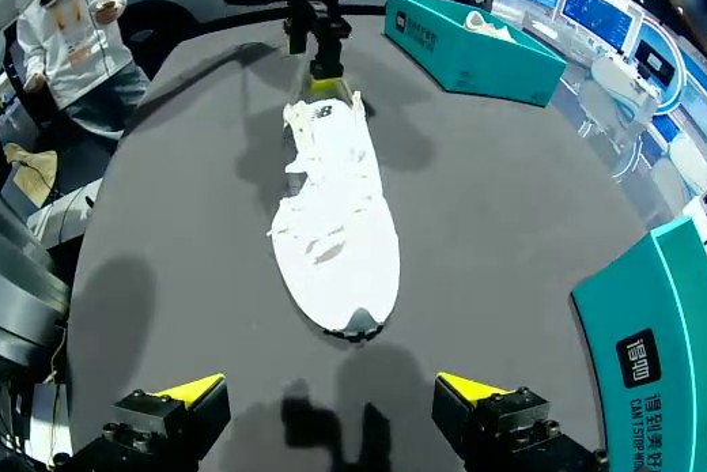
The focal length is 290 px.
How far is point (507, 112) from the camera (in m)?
0.414
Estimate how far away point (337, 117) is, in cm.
24.2
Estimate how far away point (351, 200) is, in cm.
22.7
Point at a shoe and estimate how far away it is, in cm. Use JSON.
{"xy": [333, 222], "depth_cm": 22.4}
